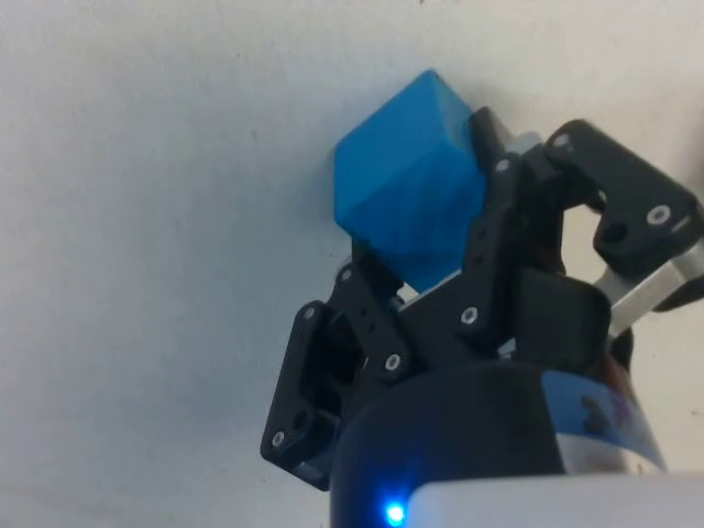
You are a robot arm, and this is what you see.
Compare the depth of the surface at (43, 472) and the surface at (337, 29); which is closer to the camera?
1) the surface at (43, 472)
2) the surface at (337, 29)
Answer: 2
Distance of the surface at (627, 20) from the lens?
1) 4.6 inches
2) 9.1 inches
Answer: 2
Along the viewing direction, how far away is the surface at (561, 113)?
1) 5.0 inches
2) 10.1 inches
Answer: 2
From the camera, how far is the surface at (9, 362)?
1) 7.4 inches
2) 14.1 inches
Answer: 2
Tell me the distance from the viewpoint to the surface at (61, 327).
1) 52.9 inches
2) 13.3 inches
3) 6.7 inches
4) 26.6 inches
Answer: 2
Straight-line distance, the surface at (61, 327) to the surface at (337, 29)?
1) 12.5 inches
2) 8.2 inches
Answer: 2
